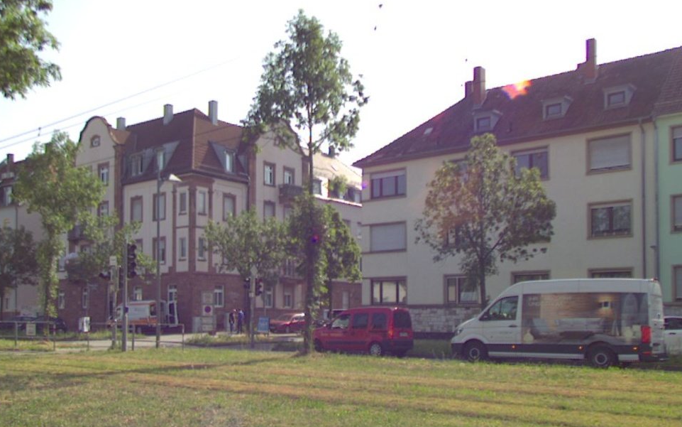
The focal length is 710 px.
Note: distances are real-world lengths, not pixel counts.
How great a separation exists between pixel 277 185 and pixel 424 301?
23785 millimetres

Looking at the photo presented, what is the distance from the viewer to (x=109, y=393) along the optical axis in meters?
10.7

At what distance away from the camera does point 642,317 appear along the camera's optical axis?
1981 cm

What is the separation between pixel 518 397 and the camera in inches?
431

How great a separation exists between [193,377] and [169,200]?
4146 cm

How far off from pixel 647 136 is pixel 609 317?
703 inches

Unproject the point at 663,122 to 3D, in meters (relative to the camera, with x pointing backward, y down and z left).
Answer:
(-35.28, -3.93, -14.63)

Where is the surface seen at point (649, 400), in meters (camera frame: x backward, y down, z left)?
(-10.66, 2.65, -4.42)

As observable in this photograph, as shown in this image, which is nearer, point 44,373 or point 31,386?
point 31,386

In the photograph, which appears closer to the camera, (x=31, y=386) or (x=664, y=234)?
(x=31, y=386)

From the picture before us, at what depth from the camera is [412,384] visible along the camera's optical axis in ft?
41.6

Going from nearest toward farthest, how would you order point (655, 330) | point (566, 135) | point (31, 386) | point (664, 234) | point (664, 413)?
point (664, 413), point (31, 386), point (655, 330), point (664, 234), point (566, 135)

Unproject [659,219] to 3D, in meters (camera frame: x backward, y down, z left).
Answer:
(-34.75, 0.39, -14.44)

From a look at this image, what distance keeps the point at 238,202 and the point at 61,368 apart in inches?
1615

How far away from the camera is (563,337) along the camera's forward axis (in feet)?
68.3

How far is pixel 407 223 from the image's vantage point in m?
42.0

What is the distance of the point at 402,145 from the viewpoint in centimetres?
4442

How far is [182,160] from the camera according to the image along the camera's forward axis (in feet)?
178

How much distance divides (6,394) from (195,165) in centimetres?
4445

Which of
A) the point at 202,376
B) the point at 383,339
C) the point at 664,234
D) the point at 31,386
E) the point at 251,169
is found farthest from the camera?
the point at 251,169

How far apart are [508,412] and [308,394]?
3.27m

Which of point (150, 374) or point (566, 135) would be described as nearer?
point (150, 374)

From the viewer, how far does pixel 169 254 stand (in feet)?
175
